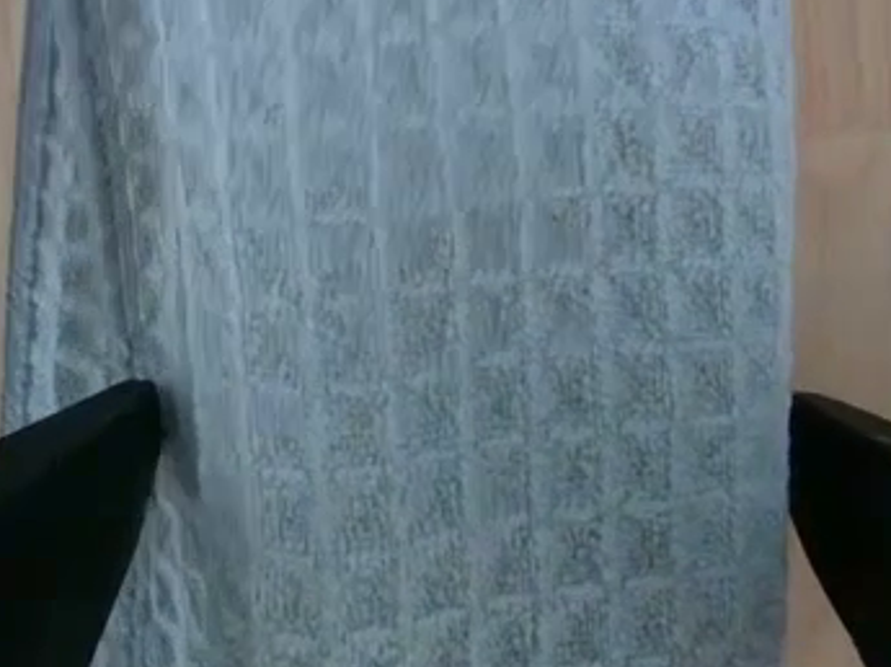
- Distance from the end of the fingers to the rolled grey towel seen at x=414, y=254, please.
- 29 mm.
